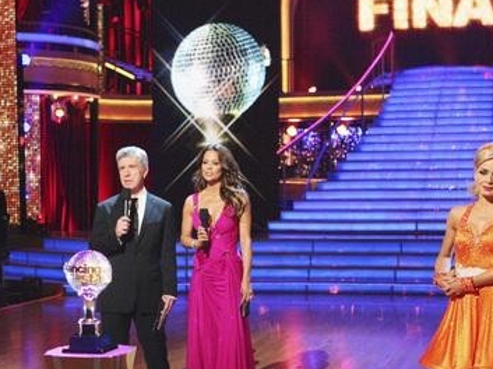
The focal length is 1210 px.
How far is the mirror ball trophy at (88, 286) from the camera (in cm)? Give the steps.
Edges: (88, 249), (90, 354)
Physical size ≈ 37.7 cm
Apparent size = √((90 − 88)² + (354 − 249)²) = 105 px
Distance from the camera = focal length × physical size / apparent size = 1210 × 37.7 / 105 = 434.4 cm
